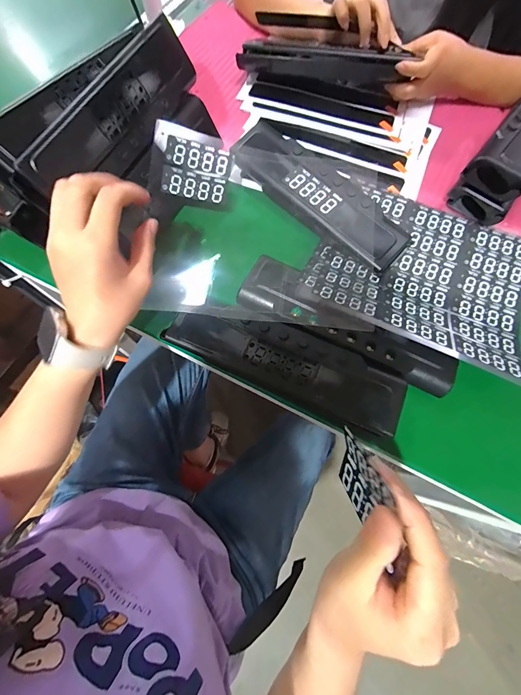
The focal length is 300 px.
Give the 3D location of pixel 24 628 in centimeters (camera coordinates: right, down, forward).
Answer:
(-14.4, 17.1, 18.2)

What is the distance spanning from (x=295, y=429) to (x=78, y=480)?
37.9cm

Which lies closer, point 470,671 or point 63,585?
point 63,585

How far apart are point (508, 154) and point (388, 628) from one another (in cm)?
46.3

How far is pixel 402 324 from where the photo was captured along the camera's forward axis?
31.9cm

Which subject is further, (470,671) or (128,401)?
(470,671)

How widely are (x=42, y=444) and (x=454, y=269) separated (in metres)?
0.502

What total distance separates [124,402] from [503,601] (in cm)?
135.4

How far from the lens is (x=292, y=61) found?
1.372 ft

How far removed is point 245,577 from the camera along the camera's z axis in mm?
427

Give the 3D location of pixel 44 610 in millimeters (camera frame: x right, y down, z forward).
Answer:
(-142, 172, 196)

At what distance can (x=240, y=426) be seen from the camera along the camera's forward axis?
107.1 centimetres

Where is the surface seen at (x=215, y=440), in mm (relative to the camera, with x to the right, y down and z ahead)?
(-126, 261, 839)

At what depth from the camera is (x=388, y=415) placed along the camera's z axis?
0.292 m

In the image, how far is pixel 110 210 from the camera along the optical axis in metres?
0.226

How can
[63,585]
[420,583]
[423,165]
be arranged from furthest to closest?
1. [423,165]
2. [63,585]
3. [420,583]

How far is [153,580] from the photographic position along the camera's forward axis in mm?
271

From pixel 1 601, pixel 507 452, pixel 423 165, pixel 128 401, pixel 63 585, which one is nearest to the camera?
pixel 1 601

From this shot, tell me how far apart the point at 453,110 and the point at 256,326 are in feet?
1.553

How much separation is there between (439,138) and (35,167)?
51.7cm

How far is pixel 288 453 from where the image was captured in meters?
0.556

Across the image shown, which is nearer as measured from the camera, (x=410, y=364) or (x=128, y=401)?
(x=410, y=364)

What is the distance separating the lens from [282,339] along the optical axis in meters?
0.312
